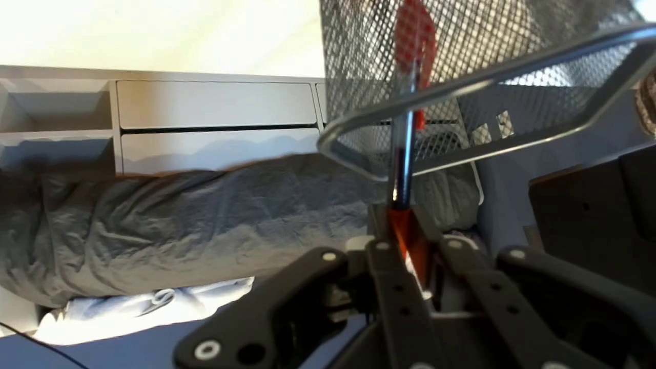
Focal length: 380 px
Query: Give me the range from the camera to point (484,165). (Unit: feet)
Result: 5 feet.
Query: Would you say point (262,253) sits under 2 feet away from the camera? True or false?
Result: False.
Query: What's the depth of point (203,224) in this frame? (Unit: feet)
Result: 4 feet.
Query: Is distance camera to point (623,153) smaller than 0.4 feet? True or false?
Result: False.
Query: what depth is point (231,212) at
(Unit: feet)
Result: 4 feet.
Query: Compared with point (511,306), is point (447,176) farther from the camera? True or false?
Result: True.
